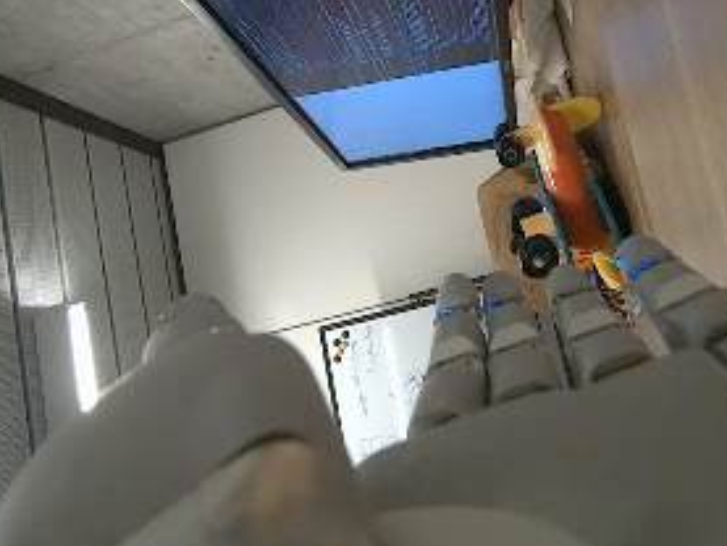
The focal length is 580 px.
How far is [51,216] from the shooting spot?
76.52 inches

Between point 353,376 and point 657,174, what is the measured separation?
1.725 metres

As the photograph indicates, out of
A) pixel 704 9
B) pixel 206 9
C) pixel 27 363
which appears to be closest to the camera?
pixel 704 9

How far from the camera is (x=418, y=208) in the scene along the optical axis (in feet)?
7.561

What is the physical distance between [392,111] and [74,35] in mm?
1248

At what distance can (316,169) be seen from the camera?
2.426 metres

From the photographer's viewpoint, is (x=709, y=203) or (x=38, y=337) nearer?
(x=709, y=203)

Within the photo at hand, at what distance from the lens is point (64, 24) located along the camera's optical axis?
1.683 meters

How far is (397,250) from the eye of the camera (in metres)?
2.308

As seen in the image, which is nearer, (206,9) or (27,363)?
(206,9)

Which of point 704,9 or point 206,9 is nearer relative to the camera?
point 704,9

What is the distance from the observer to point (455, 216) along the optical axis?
2.267m

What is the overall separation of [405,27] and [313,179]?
5.563ft

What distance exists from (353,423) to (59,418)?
0.911m

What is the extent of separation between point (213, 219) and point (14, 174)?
2.657 ft

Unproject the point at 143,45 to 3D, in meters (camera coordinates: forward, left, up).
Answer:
(1.863, 0.695, 0.667)

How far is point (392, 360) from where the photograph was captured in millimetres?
2061

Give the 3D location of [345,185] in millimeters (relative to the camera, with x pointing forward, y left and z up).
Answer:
(2391, 67, 335)

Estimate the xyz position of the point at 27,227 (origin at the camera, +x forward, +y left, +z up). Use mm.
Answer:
(1849, 1031, 134)

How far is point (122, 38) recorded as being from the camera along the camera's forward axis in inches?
70.91

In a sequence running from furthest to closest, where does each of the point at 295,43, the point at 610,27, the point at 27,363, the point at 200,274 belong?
the point at 200,274 → the point at 27,363 → the point at 295,43 → the point at 610,27

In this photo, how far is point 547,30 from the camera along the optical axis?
3.189ft

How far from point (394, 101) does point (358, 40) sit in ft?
0.591
